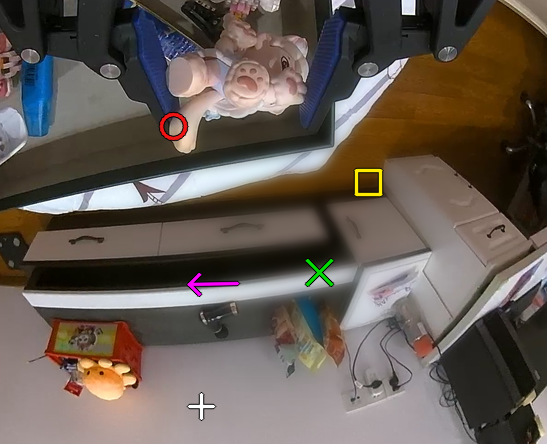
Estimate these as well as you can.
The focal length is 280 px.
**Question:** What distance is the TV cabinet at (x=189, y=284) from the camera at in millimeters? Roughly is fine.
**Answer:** 802 mm from the camera.

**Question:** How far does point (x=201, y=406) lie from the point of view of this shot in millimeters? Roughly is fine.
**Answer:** 835 mm from the camera.

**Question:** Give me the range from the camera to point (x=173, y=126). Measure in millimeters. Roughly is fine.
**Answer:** Around 98 mm.

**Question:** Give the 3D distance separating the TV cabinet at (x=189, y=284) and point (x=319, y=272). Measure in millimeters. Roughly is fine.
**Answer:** The distance is about 396 mm.

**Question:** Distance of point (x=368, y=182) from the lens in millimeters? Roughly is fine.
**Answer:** About 1209 mm from the camera.

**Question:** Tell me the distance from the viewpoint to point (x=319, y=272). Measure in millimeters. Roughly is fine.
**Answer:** I'd say 868 mm.

